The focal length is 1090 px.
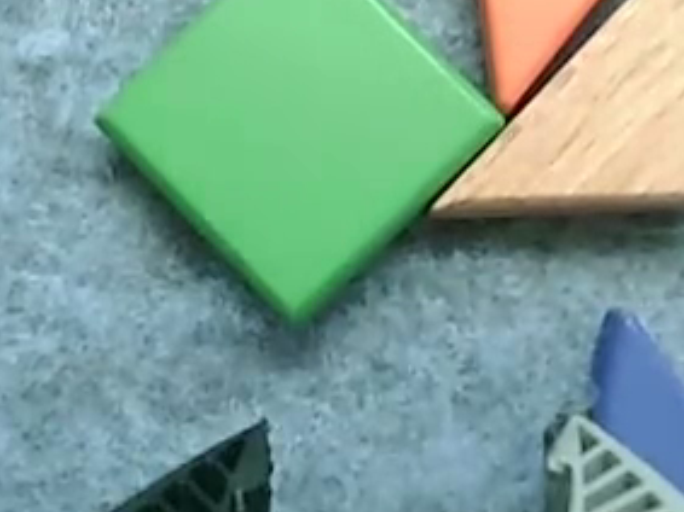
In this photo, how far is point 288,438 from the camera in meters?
0.134

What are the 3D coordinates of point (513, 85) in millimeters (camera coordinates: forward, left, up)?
(130, -20, 20)

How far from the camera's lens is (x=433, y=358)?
0.441 ft

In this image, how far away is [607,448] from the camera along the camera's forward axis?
0.114 metres

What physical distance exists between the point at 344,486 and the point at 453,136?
4.4 cm

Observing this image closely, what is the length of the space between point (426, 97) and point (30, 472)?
0.217ft

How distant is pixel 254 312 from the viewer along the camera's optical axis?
0.135 m

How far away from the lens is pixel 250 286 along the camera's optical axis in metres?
0.128

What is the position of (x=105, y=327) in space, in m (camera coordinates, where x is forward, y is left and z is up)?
(0.135, 0.030, -0.009)

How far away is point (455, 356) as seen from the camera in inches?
5.29

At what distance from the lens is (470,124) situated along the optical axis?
0.420 feet

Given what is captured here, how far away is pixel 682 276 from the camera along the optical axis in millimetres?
135

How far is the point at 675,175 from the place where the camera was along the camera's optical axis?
128 millimetres

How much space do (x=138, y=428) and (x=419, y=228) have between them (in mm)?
43

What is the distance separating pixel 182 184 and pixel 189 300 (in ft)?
0.052

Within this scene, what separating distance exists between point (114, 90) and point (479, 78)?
4.6cm

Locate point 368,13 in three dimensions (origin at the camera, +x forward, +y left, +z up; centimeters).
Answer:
(13.0, -0.3, 2.9)

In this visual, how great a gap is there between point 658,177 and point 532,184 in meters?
0.014
